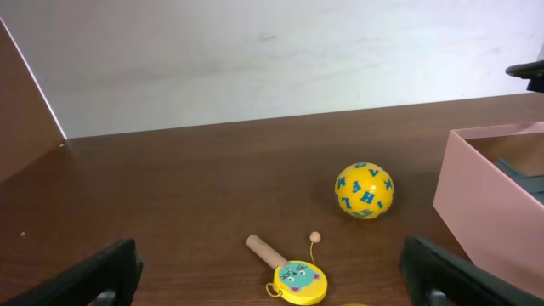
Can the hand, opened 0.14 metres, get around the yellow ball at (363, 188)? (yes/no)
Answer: yes
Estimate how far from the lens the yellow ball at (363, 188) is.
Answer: 0.31 metres
